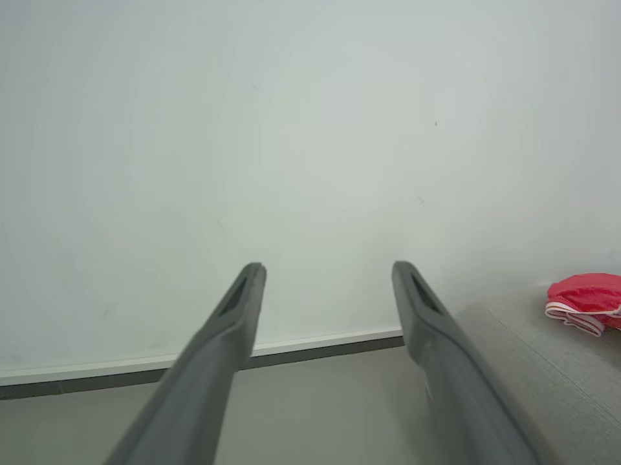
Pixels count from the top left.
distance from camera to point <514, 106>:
65.6 centimeters
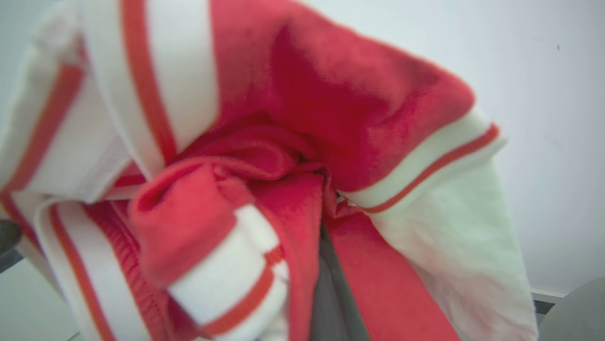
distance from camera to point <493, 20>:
36.9 centimeters
